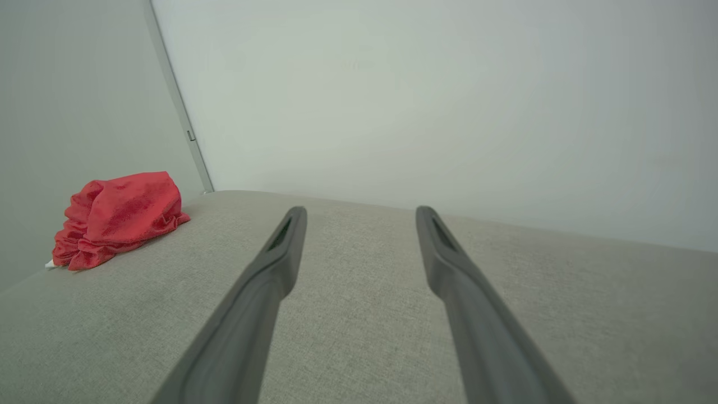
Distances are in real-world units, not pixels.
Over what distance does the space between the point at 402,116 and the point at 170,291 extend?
0.519 meters

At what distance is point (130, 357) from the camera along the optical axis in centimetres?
25.4

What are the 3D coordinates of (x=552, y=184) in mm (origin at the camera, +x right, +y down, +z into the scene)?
(377, -29, 519)

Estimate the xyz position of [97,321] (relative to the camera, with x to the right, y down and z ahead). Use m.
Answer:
(-0.302, 0.141, 0.298)

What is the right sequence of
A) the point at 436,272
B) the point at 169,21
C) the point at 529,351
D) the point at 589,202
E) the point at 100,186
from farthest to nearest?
the point at 169,21, the point at 589,202, the point at 100,186, the point at 436,272, the point at 529,351

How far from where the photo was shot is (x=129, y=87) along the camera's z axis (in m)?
0.766

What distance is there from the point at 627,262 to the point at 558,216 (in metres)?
0.247

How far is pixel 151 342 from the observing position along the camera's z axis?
0.872 ft

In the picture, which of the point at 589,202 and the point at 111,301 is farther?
the point at 589,202

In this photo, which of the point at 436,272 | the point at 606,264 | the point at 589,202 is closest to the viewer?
the point at 436,272

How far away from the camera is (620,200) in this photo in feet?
1.568

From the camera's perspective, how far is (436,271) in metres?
0.082

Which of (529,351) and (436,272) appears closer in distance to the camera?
(529,351)

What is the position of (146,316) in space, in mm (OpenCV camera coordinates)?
(-237, 131, 296)

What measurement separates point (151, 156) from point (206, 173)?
195 mm

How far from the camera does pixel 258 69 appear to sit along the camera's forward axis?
2.372 ft

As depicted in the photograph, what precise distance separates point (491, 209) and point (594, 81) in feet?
0.938

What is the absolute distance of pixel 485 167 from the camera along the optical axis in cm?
56.3

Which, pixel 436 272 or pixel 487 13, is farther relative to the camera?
pixel 487 13

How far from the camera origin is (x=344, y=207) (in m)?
0.522

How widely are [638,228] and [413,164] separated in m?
0.441

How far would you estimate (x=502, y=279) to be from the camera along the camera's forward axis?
0.963 ft

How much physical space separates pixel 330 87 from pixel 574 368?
25.44 inches
